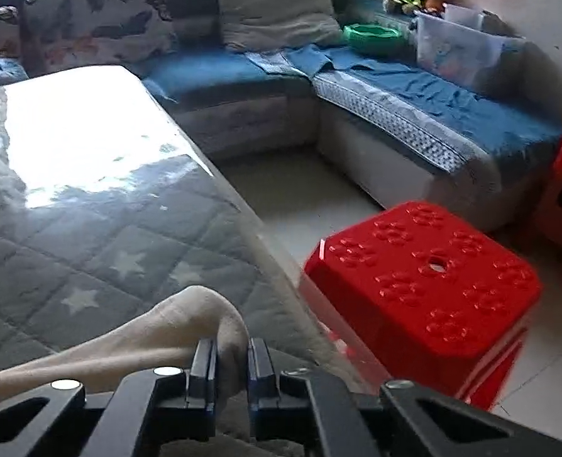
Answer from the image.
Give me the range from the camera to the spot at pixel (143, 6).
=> 1753 millimetres
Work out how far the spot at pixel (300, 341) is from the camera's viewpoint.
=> 230 millimetres
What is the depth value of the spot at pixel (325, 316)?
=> 254 millimetres
